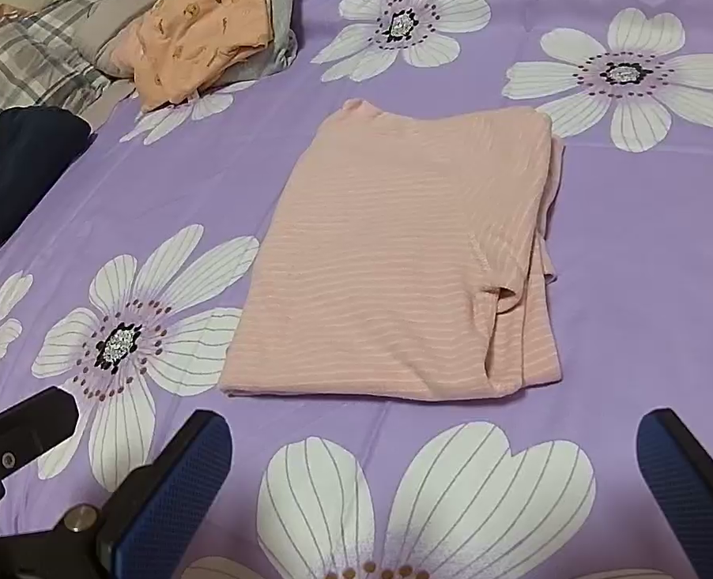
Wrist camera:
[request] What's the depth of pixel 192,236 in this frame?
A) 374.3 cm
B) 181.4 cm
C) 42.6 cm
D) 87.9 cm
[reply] C)
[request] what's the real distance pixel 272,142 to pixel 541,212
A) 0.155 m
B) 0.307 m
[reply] B)
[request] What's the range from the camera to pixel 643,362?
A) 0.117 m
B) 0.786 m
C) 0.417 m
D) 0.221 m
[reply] D)
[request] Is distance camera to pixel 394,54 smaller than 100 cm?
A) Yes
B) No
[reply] A)
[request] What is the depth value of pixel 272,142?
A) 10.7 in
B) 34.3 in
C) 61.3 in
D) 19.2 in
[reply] D)
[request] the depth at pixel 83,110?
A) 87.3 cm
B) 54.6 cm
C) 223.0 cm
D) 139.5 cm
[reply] A)
